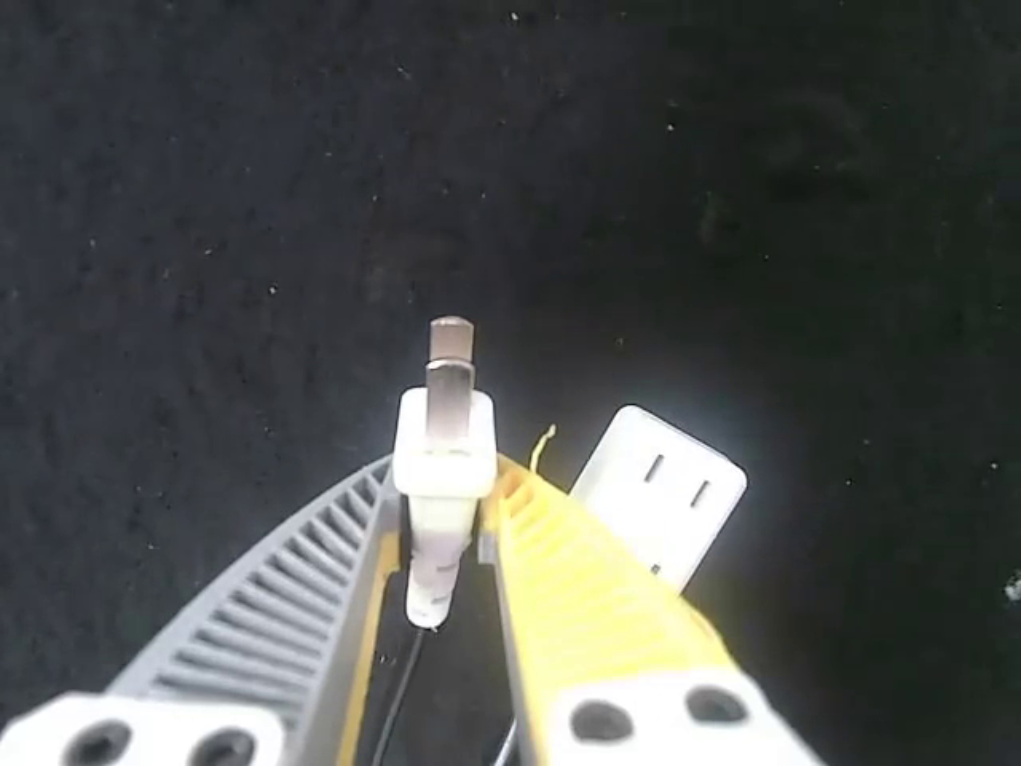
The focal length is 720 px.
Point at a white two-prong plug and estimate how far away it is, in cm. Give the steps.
Location: (444, 450)
Edges: (393, 473), (495, 473)
Apparent span = 495 - 393 = 102 px
True span ≈ 1.6 cm
Depth = focal length * true span / apparent span = 720 * 1.6 / 102 = 11.3 cm
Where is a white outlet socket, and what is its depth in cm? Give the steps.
Location: (658, 489)
Edges: (591, 454), (717, 533)
Apparent span = sqrt((717 - 591)^2 + (533 - 454)^2) = 149 px
True span ≈ 3.3 cm
Depth = focal length * true span / apparent span = 720 * 3.3 / 149 = 15.9 cm
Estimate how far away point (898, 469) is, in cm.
18.5
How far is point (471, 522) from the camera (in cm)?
12.6
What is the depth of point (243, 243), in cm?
17.8
